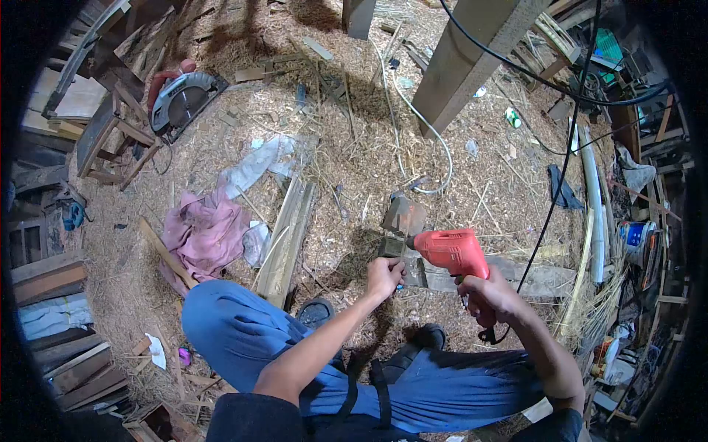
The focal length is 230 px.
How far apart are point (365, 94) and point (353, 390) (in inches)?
30.81

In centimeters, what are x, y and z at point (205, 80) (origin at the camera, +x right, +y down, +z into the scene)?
(-47.8, -46.0, 49.6)

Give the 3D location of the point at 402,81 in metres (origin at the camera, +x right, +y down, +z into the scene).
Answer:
(0.161, -0.482, 0.645)

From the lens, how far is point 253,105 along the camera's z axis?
59.6 cm

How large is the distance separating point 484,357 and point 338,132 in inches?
27.39

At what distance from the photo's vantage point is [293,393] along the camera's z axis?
221 millimetres

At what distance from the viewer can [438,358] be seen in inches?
18.83

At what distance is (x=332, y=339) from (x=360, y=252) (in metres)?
0.303

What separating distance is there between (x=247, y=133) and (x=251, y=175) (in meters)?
0.155

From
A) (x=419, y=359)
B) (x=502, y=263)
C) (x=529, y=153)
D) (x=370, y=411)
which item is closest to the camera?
(x=370, y=411)

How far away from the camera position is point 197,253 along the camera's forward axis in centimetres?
50.0

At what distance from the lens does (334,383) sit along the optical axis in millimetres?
362

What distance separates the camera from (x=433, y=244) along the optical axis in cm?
39.4

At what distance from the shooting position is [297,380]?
0.801 ft

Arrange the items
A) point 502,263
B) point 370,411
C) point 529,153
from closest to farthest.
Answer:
point 370,411 → point 502,263 → point 529,153

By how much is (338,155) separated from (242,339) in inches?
19.40

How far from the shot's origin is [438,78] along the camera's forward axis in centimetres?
40.4

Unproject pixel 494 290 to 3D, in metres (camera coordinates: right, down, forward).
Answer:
(0.206, 0.098, 0.279)

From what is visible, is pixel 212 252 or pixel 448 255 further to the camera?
pixel 212 252

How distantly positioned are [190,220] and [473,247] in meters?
0.684

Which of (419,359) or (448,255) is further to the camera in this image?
(419,359)

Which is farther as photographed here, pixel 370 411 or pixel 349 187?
pixel 349 187

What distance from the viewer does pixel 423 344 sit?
581mm
